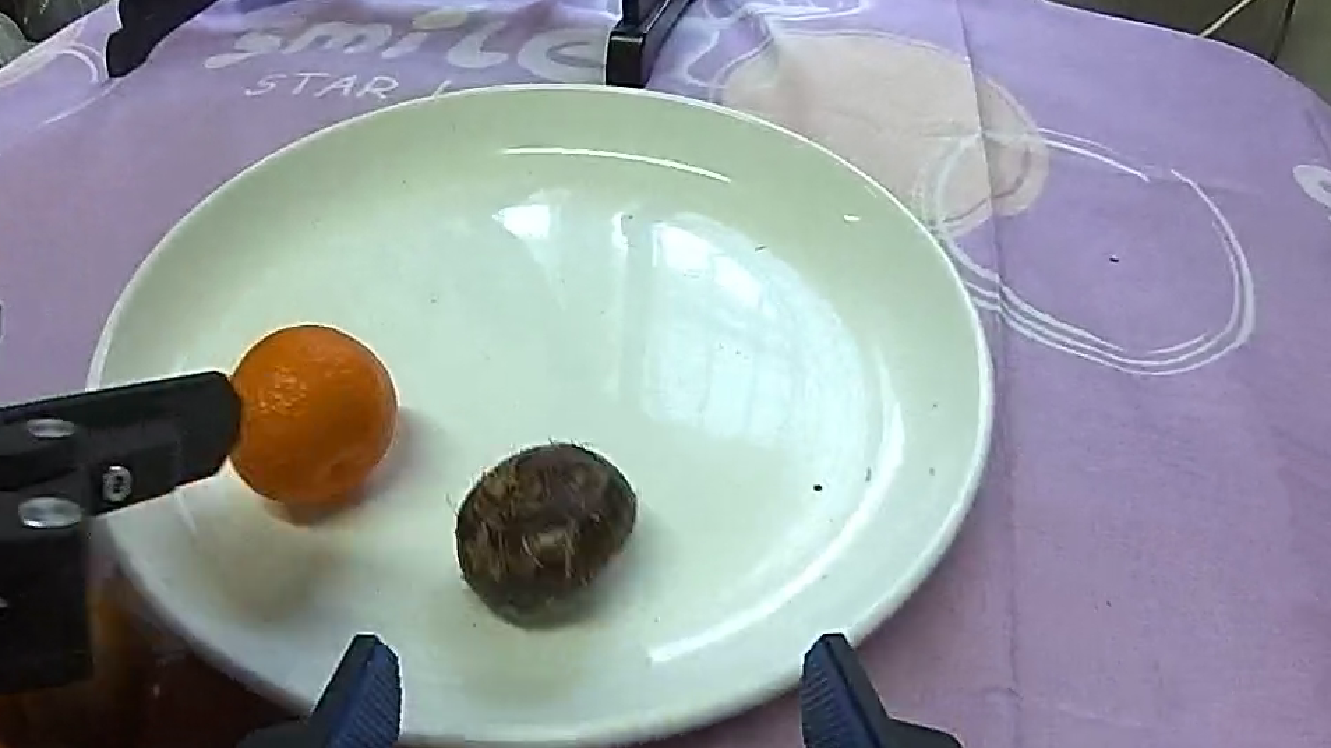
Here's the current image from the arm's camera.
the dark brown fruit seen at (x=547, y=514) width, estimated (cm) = 4.2
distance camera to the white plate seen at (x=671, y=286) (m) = 0.275
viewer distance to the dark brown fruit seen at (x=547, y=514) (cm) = 18.9
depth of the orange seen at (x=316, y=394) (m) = 0.193
